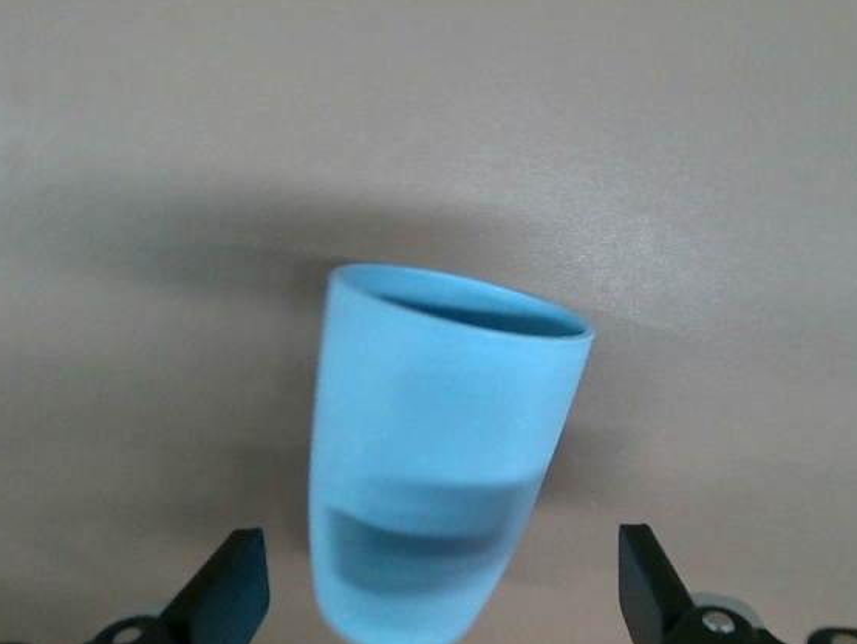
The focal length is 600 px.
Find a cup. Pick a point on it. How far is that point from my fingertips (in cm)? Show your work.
Where the fingertips would meet: pixel (443, 537), depth ≈ 16.4 cm
Cup: pixel (450, 372), depth ≈ 14.4 cm
Forward = object depth - fingertip depth = 14.4 - 16.4 = -2.0 cm
Right of the fingertips ≈ 0.3 cm
Down from the fingertips ≈ -4.7 cm
Total distance = √(forward² + right² + down²) = √((-2.0)² + 0.3² + (-4.7)²) = 5.1 cm
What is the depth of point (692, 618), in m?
0.107
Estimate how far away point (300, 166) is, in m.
0.209
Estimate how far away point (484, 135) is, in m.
0.209
